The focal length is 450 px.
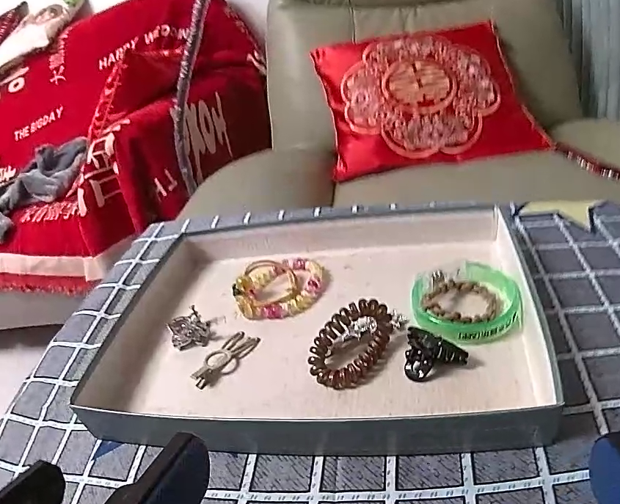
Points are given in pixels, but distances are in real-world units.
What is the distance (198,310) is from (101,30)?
1.498 m

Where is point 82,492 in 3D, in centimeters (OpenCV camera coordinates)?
(-15.3, 14.3, 23.2)

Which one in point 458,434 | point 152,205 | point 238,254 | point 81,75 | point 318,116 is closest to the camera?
point 458,434

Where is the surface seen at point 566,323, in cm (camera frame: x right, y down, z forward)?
(17.1, 4.6, 26.5)

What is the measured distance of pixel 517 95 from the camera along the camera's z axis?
0.830m

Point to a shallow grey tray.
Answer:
(292,432)

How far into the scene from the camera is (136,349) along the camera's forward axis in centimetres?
32.9

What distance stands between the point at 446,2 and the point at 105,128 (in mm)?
885

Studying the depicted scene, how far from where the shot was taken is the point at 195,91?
3.735ft

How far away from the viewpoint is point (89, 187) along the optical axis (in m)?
0.862

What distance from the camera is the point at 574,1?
101.9 centimetres

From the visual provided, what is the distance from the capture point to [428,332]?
262mm

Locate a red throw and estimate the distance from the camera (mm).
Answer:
(65, 100), 1457 mm

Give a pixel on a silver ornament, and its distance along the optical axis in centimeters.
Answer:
(188, 333), 32.2 centimeters

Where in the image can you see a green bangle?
[469, 303]

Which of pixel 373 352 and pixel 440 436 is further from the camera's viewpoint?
pixel 373 352

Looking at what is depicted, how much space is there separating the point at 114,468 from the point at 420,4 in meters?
1.130

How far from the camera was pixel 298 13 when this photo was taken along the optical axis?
1.034 metres

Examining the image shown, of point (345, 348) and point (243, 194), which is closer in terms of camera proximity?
point (345, 348)

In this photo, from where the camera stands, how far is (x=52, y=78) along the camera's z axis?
144.9 cm

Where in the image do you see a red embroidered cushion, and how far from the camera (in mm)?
(421, 98), 814 mm

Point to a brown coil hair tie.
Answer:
(348, 347)

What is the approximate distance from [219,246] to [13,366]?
4.557 ft
